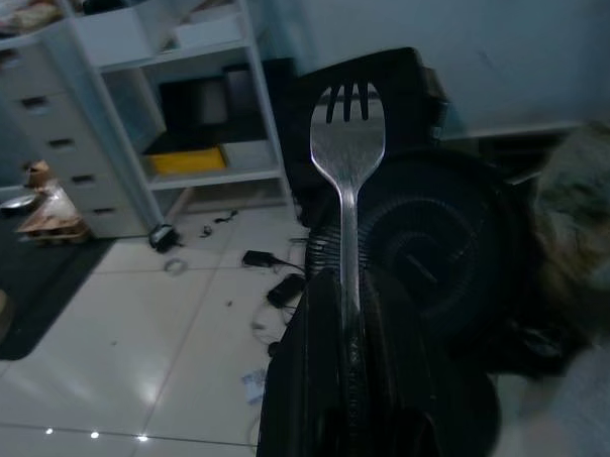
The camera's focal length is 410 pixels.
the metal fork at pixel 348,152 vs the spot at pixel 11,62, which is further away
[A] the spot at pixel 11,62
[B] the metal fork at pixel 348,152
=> A
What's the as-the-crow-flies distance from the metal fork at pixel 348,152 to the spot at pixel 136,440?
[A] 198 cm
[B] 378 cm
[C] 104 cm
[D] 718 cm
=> C
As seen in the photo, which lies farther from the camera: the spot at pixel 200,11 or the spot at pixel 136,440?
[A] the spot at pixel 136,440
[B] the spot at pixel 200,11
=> B
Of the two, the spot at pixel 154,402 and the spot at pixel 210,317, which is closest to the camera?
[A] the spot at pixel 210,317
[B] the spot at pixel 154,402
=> B
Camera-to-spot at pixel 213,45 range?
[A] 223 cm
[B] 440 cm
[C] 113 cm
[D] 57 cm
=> C
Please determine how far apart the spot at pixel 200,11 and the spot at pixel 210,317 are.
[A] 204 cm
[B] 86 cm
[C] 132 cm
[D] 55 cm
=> B
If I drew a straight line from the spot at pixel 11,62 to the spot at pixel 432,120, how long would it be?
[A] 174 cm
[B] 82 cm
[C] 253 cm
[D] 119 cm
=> D
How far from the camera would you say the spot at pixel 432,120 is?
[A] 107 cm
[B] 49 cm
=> A
